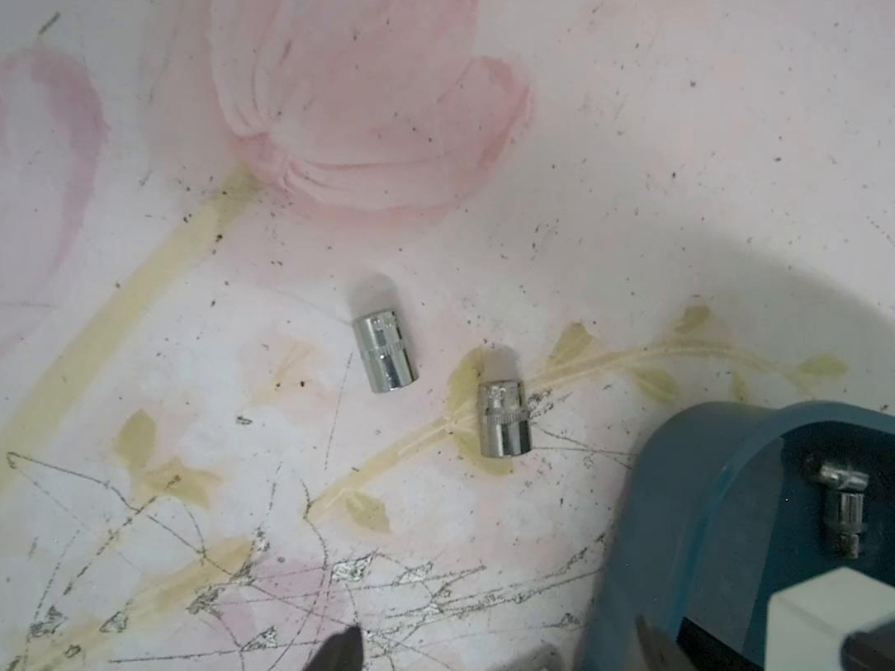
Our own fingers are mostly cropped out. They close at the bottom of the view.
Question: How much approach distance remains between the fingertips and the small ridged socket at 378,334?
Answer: 11.2 cm

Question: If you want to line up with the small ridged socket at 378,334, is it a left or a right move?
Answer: Left

